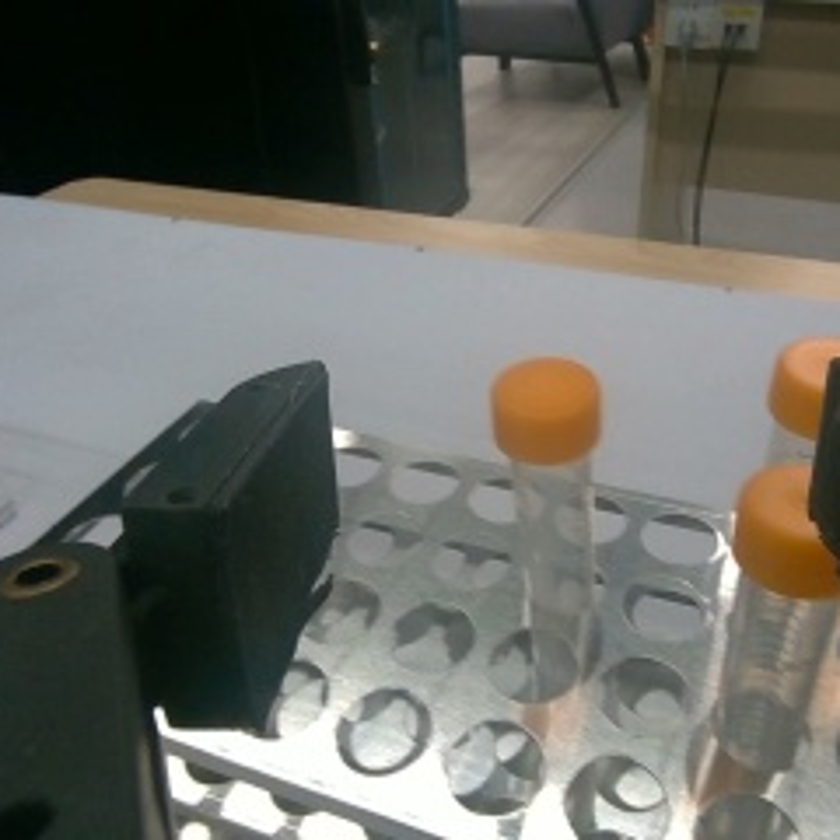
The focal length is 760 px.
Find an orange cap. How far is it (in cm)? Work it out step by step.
Pixel: (544, 393)
Endpoints: (495, 411), (600, 411)
Apparent size = 600 - 495 = 105 px
Real size ≈ 1.9 cm
Depth = focal length * real size / apparent size = 760 * 1.9 / 105 = 13.8 cm
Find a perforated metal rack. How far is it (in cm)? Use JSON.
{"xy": [432, 740], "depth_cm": 14.7}
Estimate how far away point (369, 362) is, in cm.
39.7
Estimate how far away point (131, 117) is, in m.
1.325
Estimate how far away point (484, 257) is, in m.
0.496
